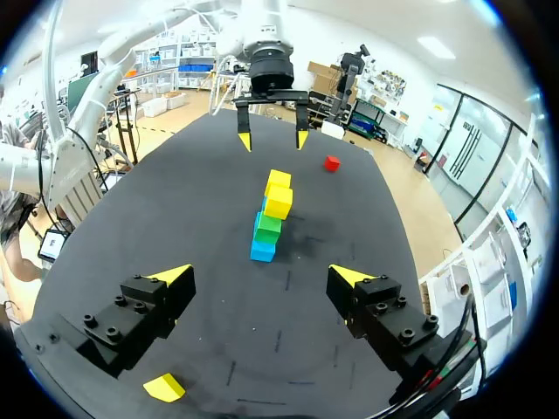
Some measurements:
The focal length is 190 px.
the yellow cube located at (280, 196) is the destination; in depth from the camera, the red cube located at (333, 163) goes closer
Vertical direction of the green cube located at (268, 226) from the red cube located at (333, 163) in the frame: down
Pushing the green cube located at (268, 226) to the red cube located at (333, 163) moves it, in depth from the camera, farther
